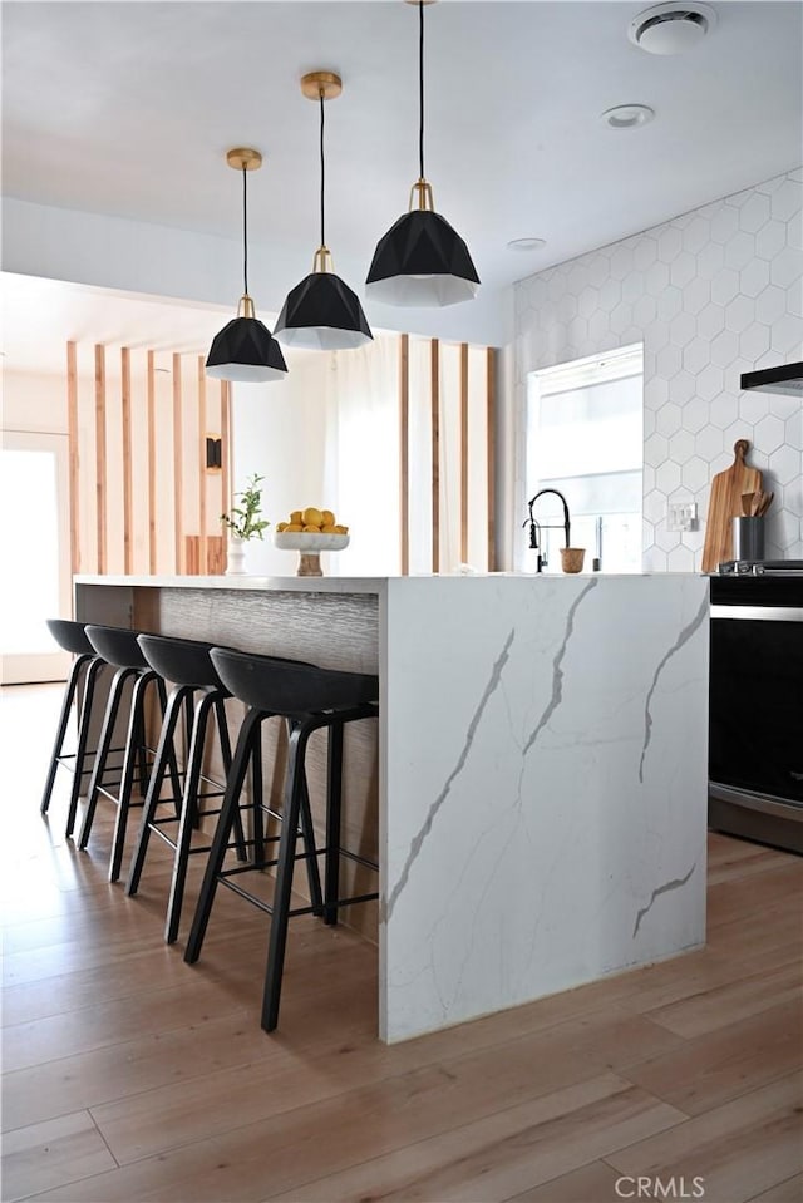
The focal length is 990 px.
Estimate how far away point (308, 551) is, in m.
3.037
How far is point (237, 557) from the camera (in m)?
3.801
